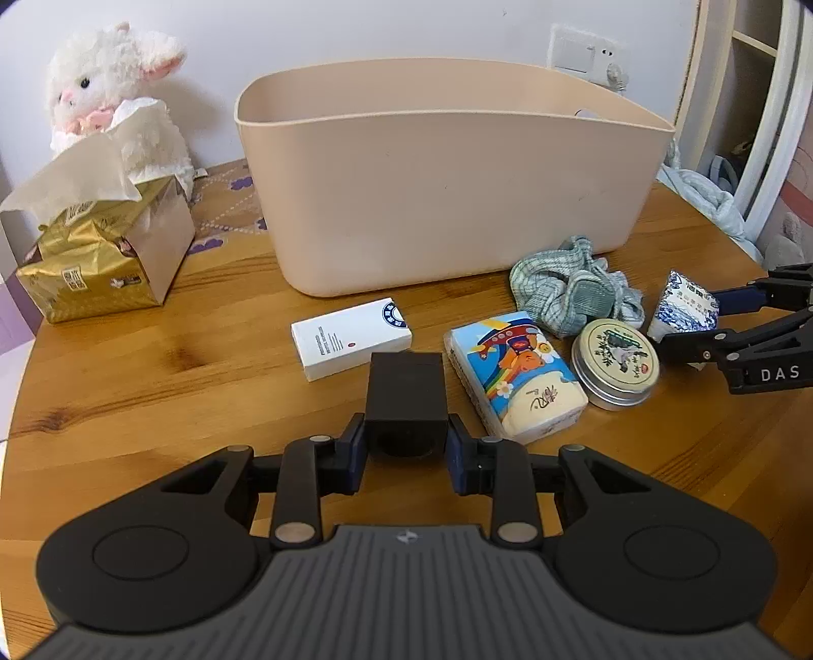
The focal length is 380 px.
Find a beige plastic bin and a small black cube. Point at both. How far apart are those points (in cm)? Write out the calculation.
Beige plastic bin: at (394, 172), depth ≈ 16.6 cm
Small black cube: at (407, 416), depth ≈ 13.6 cm
Difference in the image plane ≈ 10.5 cm
Depth difference = 16.6 - 13.6 = 3.0 cm
Straight-line distance = sqrt(difference in the image plane^2 + depth difference^2) = sqrt(10.5^2 + 3.0^2) = 10.9 cm
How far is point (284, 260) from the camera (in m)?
0.21
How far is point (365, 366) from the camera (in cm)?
20.4
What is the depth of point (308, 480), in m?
0.08
